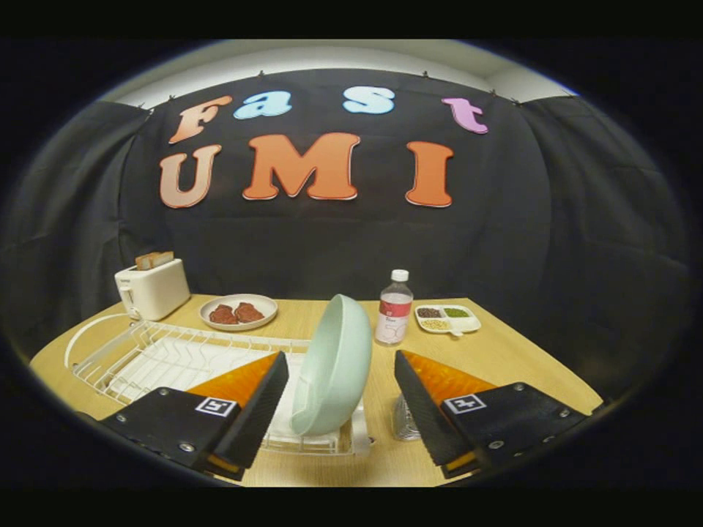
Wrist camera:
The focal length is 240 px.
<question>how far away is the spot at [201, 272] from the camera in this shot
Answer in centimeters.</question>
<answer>72.0cm</answer>
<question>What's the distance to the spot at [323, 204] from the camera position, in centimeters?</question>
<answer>68.8cm</answer>
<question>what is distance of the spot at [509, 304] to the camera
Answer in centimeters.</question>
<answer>77.9cm</answer>
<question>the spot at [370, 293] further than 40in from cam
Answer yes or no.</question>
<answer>no</answer>
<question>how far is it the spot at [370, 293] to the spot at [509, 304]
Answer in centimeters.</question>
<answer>56.5cm</answer>
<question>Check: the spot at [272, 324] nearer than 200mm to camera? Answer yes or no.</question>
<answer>no</answer>
